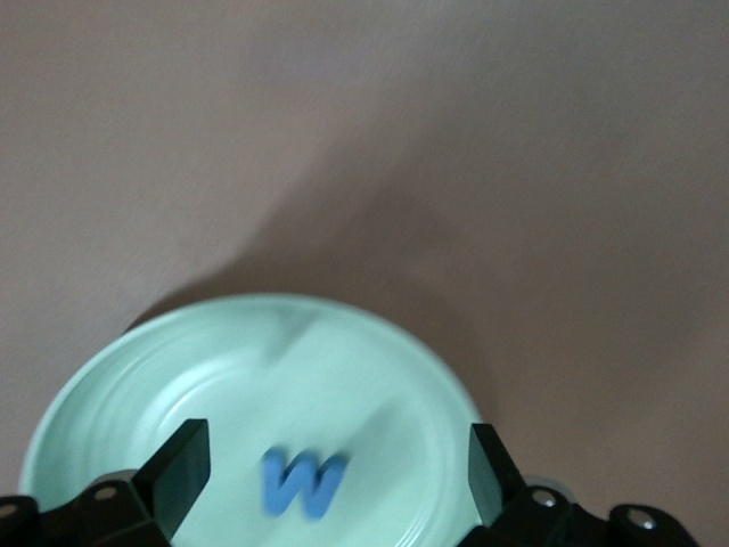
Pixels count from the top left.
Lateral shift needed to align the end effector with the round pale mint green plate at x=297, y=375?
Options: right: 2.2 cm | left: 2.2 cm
left: 2.2 cm
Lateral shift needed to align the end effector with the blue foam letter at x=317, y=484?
left: 1.4 cm
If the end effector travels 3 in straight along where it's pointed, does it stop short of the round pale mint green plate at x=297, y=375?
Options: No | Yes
No
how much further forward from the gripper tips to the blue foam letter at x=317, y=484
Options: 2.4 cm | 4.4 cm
4.4 cm
